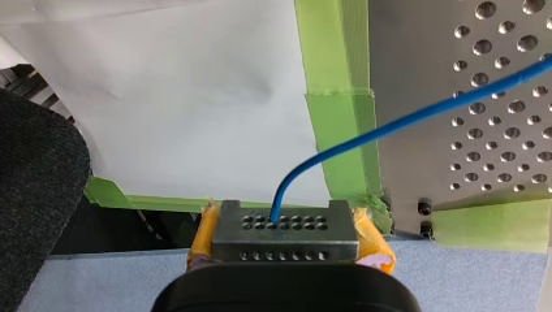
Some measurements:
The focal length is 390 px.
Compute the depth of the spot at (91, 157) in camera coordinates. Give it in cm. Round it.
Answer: The spot at (91, 157) sits 41 cm from the camera.
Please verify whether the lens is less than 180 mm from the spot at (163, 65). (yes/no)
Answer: No
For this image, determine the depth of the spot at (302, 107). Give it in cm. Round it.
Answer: Along the camera's viewing axis, the spot at (302, 107) is 27 cm out.
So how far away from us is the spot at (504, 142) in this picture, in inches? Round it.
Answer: In this image, the depth of the spot at (504, 142) is roughly 10 in.
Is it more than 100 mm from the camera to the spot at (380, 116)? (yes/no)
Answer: Yes
